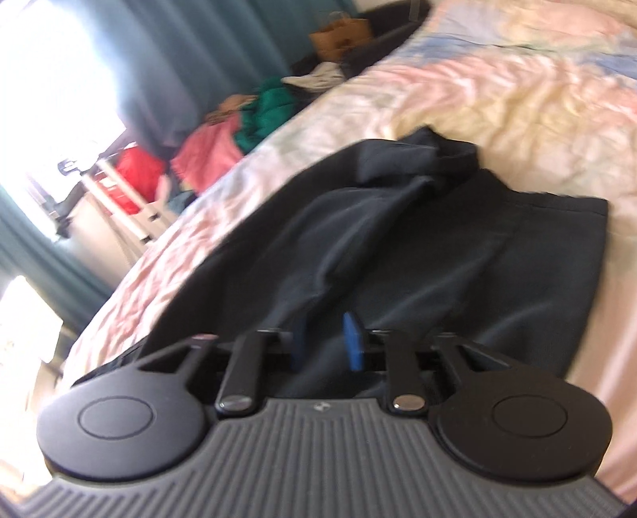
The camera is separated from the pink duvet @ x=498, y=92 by 41.4 centimeters.
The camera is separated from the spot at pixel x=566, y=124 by 29.6 centimeters.
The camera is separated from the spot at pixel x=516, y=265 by 21.9 centimeters.
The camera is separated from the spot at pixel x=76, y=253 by 137.6 centimeters.
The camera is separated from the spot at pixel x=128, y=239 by 122.2 centimeters.
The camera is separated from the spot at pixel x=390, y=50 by 96.6 centimeters.
